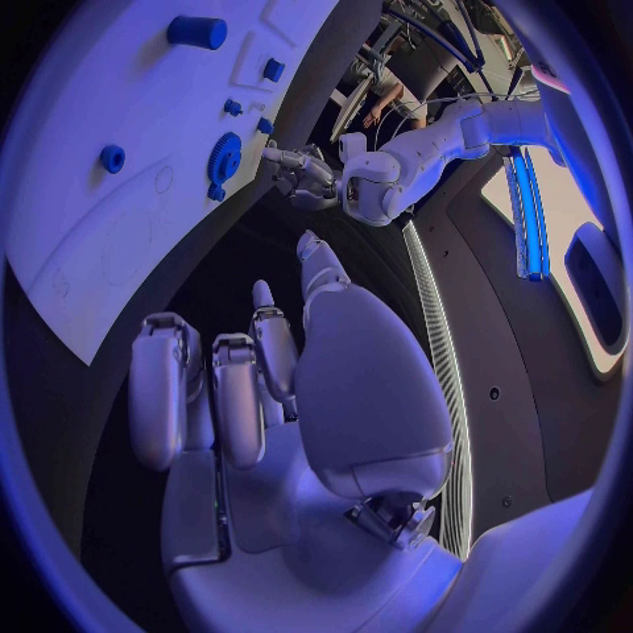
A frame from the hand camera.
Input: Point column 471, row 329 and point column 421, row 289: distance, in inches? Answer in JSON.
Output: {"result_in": 30.7}
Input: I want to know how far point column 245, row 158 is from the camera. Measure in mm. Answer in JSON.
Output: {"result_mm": 251}
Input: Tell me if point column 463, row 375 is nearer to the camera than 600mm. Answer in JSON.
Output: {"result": false}
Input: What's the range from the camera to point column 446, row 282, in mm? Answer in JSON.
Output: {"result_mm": 1572}
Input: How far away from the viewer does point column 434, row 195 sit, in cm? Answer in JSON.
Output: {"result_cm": 213.9}
